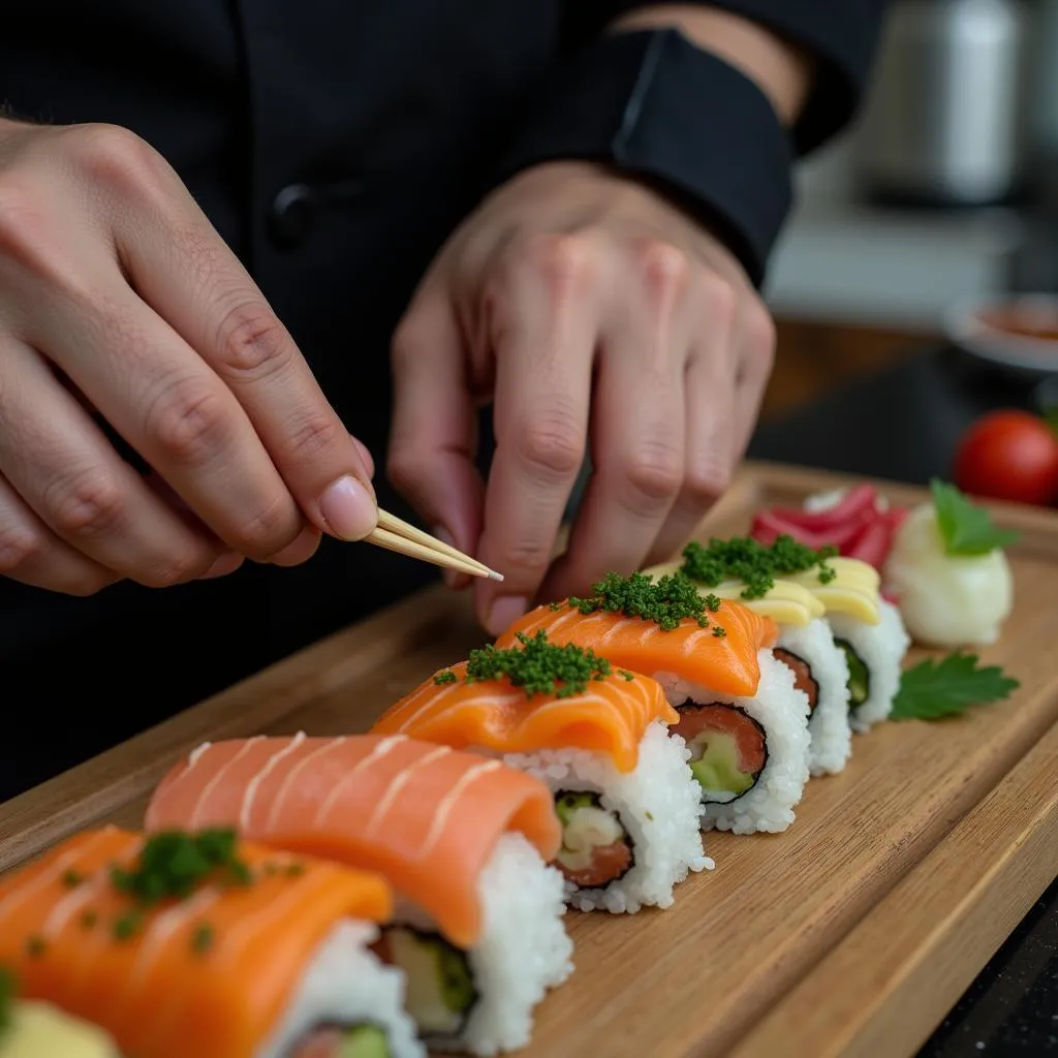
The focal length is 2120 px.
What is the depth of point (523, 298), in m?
0.415
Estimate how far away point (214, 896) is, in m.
0.315
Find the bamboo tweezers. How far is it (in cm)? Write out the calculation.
Pixel: (425, 547)
Endpoints: (377, 528), (501, 579)
Size in the image = sqrt((501 - 377)^2 + (579 - 528)^2) = 134 px
Actual size ≈ 2.6 cm
Distance from the camera = focal length * actual size / size in the image = 2120 * 2.6 / 134 = 41.1 cm
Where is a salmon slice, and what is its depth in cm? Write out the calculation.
Pixel: (368, 810)
Endpoints: (168, 776), (559, 842)
Size in the image = sqrt((559 - 168)^2 + (842 - 776)^2) = 397 px
Actual size ≈ 6.4 cm
Distance from the camera = focal length * actual size / size in the image = 2120 * 6.4 / 397 = 34.2 cm
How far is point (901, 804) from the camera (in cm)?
40.3
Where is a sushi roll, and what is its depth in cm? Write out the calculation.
Pixel: (578, 761)
Endpoints: (460, 663), (698, 870)
Size in the image = sqrt((698 - 460)^2 + (870 - 663)^2) = 315 px
Actual size ≈ 5.5 cm
Distance from the camera = focal length * actual size / size in the image = 2120 * 5.5 / 315 = 37.0 cm
